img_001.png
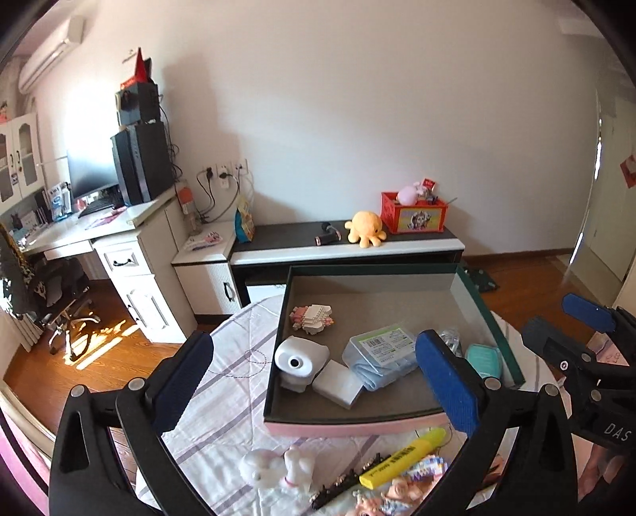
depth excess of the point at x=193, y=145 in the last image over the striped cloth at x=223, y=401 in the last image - 86.6 centimeters
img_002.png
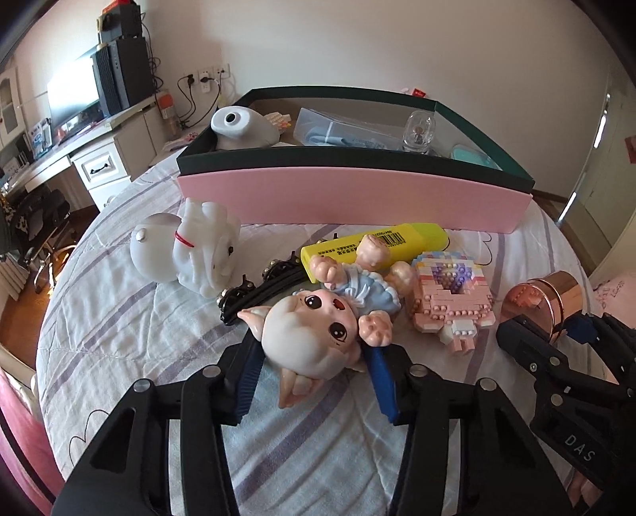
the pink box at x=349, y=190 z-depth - 15.5 centimeters
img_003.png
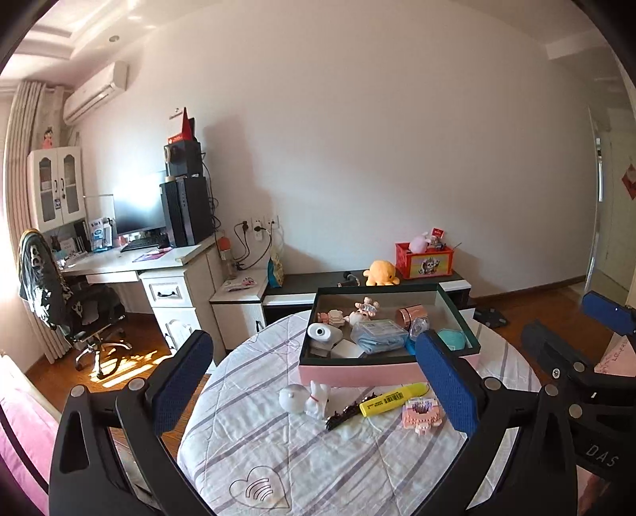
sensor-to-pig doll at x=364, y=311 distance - 46.9 centimeters
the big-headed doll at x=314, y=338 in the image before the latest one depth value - 8.8 centimeters
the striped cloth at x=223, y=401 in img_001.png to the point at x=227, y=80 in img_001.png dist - 133.5 centimeters
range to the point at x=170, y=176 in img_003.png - 110.5 centimeters
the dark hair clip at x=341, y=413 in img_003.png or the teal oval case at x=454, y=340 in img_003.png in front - The dark hair clip
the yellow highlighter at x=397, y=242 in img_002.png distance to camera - 13.7 centimeters
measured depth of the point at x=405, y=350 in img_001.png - 25.4 centimeters
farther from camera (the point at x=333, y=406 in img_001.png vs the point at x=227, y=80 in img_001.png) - The point at x=227, y=80 in img_001.png
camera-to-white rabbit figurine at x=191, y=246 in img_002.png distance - 11.1 centimeters
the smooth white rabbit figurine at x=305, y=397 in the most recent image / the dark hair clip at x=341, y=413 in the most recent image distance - 5.8 centimeters
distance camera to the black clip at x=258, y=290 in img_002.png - 13.0 centimeters
